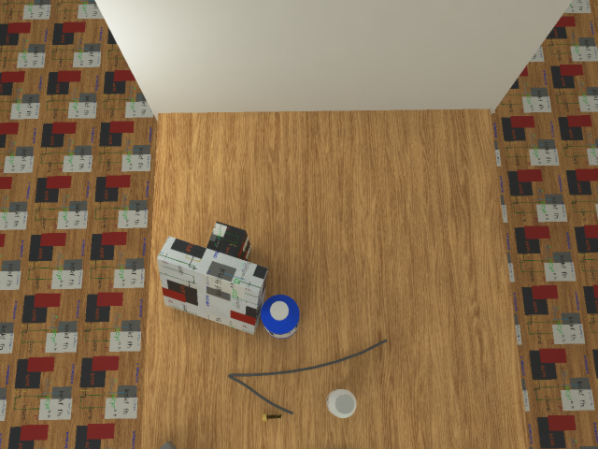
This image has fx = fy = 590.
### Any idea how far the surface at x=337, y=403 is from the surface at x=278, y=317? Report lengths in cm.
16.5 centimeters

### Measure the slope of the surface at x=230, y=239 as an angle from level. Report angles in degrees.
0°

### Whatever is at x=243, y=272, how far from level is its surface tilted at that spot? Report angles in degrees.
19°

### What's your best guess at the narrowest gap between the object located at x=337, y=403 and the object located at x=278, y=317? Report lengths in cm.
12.4 centimeters

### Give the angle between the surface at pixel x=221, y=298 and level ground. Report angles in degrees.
71°

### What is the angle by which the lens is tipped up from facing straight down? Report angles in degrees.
16°

